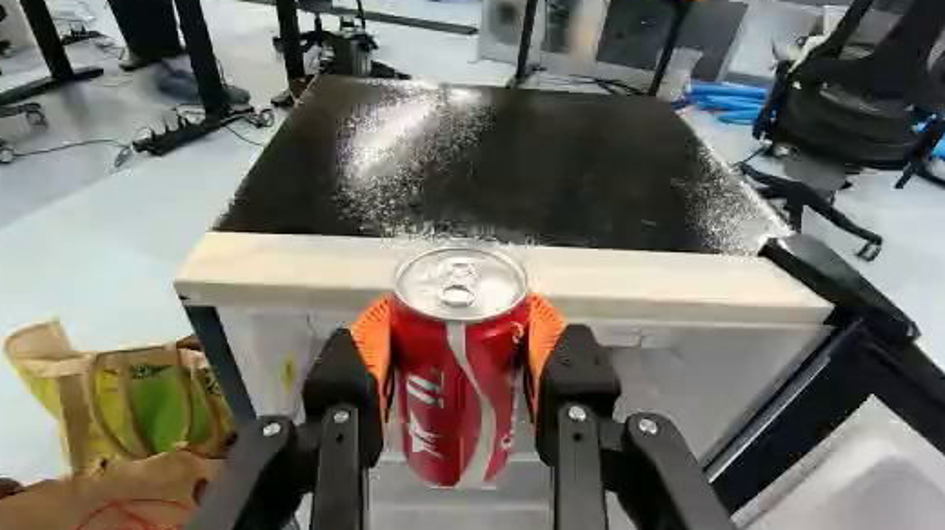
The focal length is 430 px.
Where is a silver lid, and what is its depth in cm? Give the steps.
Location: (457, 284)
Edge pixels: (395, 284), (526, 284)
Size in the image = 526 - 395 = 131 px
Real size ≈ 4.9 cm
Depth = focal length · real size / size in the image = 430 · 4.9 / 131 = 16.1 cm
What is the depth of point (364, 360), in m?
0.145
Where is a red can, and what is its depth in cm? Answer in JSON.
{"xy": [444, 392], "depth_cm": 15.6}
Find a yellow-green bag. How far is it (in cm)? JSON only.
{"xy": [140, 402], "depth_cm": 84.8}
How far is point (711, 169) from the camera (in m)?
0.439
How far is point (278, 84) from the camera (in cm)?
266.3
